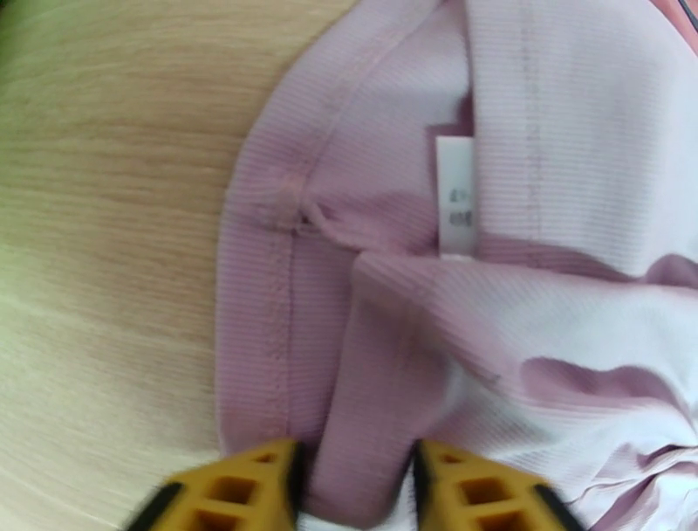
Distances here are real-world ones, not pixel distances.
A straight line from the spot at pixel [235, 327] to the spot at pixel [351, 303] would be 3.0 centimeters long.
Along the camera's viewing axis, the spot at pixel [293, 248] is 8.7 centimeters out.
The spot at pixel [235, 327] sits 8.8 centimeters from the camera.
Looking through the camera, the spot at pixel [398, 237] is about 8.8 centimeters away.
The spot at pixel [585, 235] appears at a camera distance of 7.7 centimeters.
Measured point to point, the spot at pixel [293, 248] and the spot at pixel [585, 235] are 7.3 centimeters apart.
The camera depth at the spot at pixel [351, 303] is 8.9 centimeters.
